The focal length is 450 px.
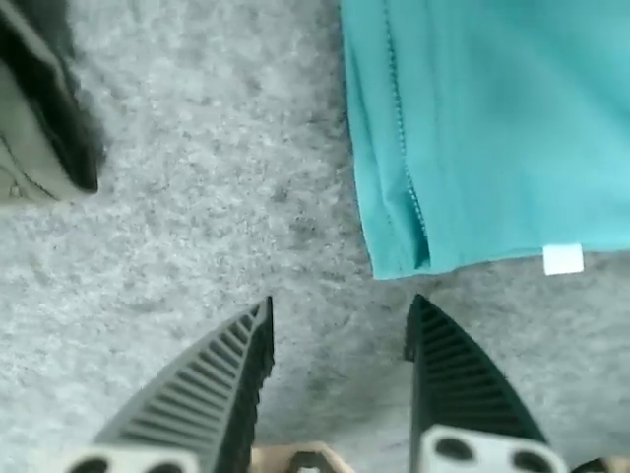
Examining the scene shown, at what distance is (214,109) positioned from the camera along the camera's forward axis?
142mm

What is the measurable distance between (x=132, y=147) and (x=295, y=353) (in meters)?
0.112

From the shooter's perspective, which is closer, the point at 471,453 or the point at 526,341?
the point at 471,453

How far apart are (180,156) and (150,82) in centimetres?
2.6

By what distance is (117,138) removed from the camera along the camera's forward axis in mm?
150

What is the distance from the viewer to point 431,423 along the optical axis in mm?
81

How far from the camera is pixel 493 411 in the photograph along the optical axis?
0.084 meters

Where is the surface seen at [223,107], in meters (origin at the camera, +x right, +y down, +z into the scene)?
(-0.026, -0.040, 0.141)

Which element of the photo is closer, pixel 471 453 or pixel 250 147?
pixel 471 453

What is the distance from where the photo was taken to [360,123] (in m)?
0.138

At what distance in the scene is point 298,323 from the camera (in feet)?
0.637

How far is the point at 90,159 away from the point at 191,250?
4.9 cm

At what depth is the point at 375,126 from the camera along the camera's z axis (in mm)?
137

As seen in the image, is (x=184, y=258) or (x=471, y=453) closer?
(x=471, y=453)

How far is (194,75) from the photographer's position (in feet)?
0.444

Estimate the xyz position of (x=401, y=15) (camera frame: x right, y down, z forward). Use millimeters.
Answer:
(25, -58, 119)

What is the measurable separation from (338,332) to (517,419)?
0.118 meters
